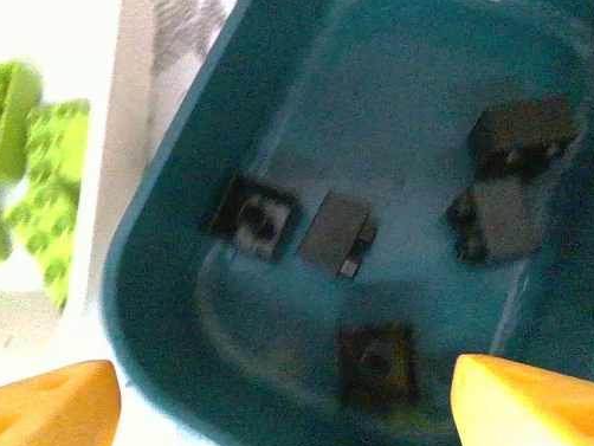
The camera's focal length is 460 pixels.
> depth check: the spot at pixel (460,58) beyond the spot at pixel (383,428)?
yes
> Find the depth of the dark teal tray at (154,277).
181 mm
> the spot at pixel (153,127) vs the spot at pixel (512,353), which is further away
the spot at pixel (153,127)
